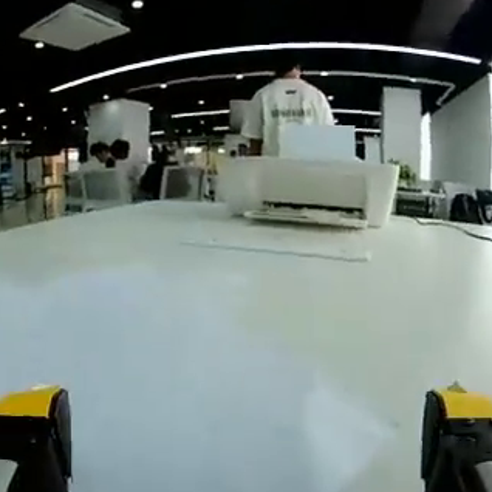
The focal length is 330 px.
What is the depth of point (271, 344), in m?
0.211
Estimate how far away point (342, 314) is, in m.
0.258
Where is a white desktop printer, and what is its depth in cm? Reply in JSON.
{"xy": [277, 189], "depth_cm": 76.2}
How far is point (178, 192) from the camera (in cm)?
278.2
